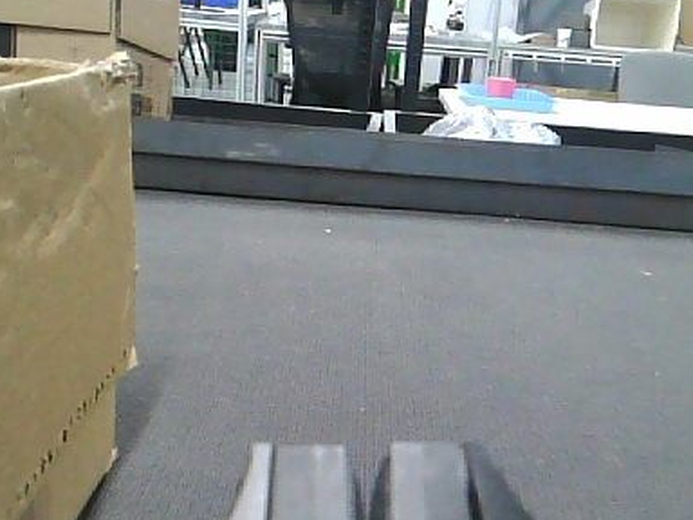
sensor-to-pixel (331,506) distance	10 cm
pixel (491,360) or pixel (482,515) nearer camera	Pixel (482,515)
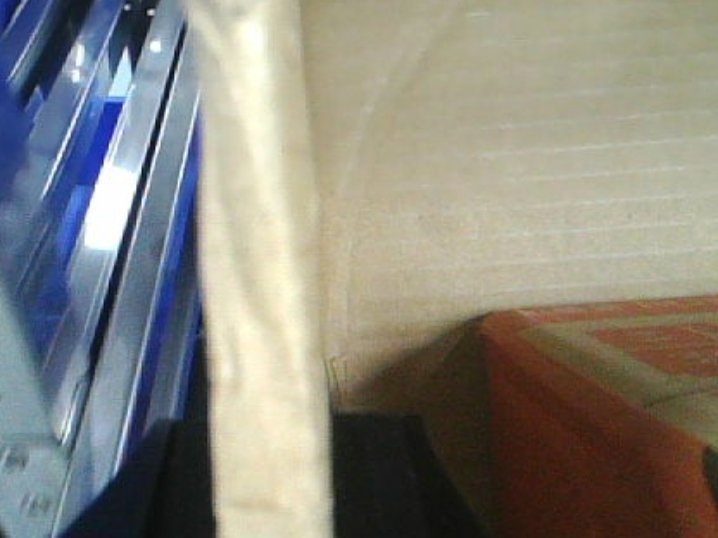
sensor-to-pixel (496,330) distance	24 cm
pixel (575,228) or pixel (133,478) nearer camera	Pixel (133,478)
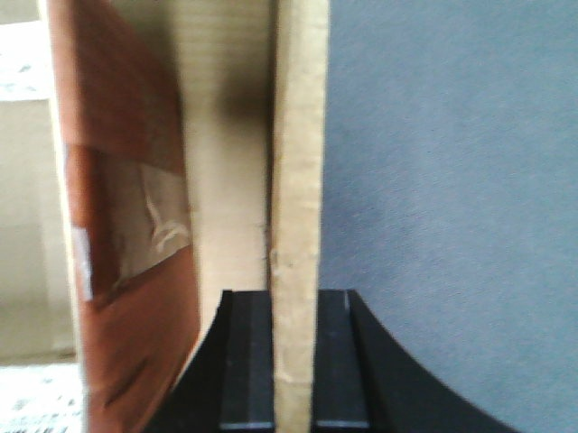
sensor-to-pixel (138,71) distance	15 cm
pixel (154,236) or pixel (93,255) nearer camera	Pixel (93,255)
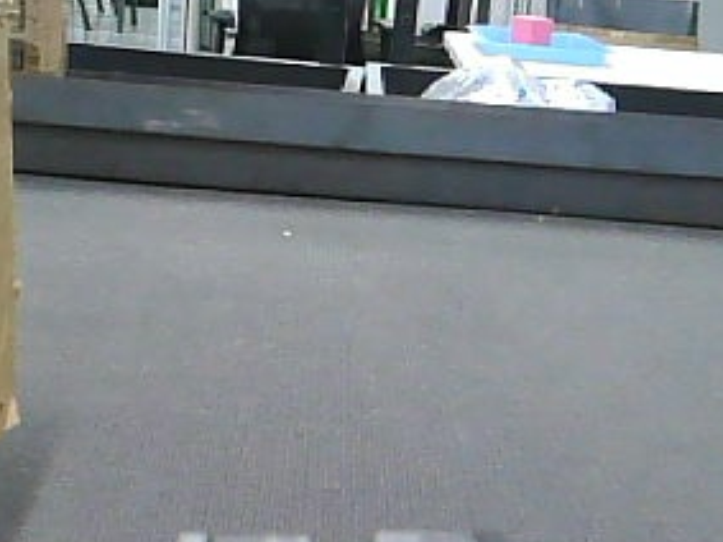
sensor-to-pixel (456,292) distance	79 cm
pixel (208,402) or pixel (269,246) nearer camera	Pixel (208,402)
